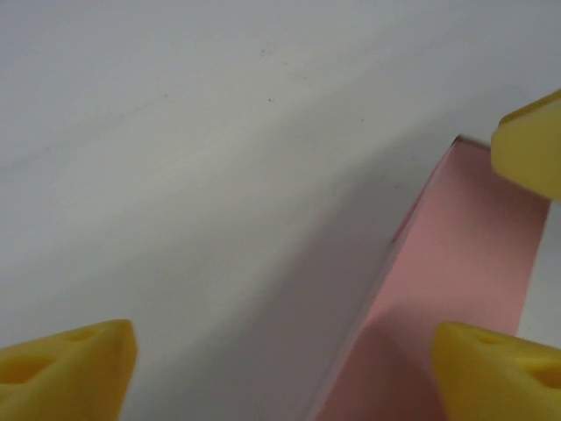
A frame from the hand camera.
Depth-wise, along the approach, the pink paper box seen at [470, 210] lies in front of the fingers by 0.048 metres.
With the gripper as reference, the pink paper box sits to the right.
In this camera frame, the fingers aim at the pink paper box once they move up.
